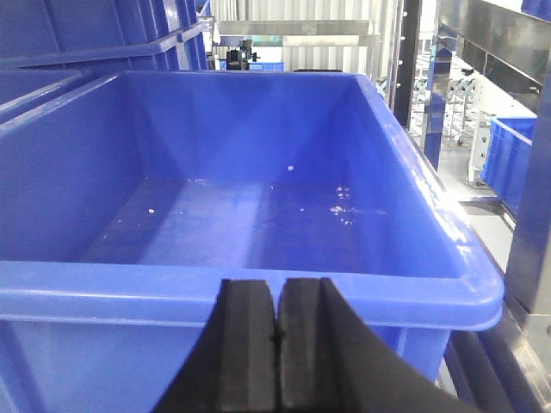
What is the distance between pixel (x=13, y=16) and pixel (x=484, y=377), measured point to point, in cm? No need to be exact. 72 cm.
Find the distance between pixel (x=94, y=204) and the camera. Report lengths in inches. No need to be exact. 20 in.
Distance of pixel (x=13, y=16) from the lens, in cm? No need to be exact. 60 cm.
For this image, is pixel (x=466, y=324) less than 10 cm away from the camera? No.
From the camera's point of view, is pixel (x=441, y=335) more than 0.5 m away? No.
